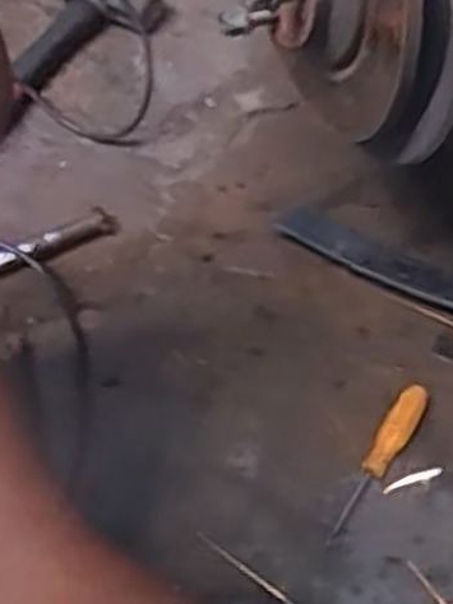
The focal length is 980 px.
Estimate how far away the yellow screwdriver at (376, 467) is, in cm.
81.3
